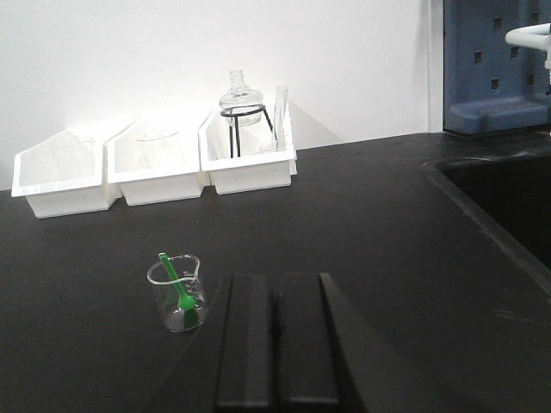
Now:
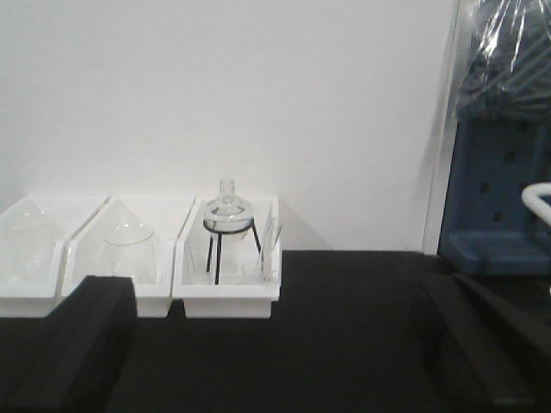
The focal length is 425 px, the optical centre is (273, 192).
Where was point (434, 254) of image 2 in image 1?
[440, 131]
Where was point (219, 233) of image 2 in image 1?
[235, 116]
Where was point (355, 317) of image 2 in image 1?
[367, 175]
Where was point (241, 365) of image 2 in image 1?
[268, 212]
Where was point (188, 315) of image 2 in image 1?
[219, 192]
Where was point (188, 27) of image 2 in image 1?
out of view
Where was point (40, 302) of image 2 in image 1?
[90, 196]
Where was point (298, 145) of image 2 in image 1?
[298, 44]
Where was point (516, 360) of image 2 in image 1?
on the gripper
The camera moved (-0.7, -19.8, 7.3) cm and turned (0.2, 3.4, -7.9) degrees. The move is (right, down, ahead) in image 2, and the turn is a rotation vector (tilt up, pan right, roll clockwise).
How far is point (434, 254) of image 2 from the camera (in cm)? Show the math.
Match in image 1: (440, 131)
Lens distortion: small
Corrected for the turn = (440, 131) rotated by (-0.2, -3.4, 7.9) degrees = (418, 155)
Disparity in y = 155 − 254 = -99 px
Pixels from centre = 155 − 192 = -37 px
Depth = (focal length × move down − pixels from centre × move ahead) / disparity = (425 × (-19.8) − (-37) × 7.3) / (-99) = (-8415 − (-270.1)) / (-99) = -8144.9 / (-99) = 82.3 cm
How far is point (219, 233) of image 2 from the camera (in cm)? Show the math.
Match in image 1: (235, 116)
Lens distortion: small
Corrected for the turn = (235, 116) rotated by (-0.2, -3.4, 7.9) degrees = (220, 111)
Disparity in y = 111 − 233 = -122 px
Pixels from centre = 111 − 192 = -81 px
Depth = (focal length × move down − pixels from centre × move ahead) / disparity = (425 × (-19.8) − (-81) × 7.3) / (-122) = (-8415 − (-591.3)) / (-122) = -7823.7 / (-122) = 64.1 cm
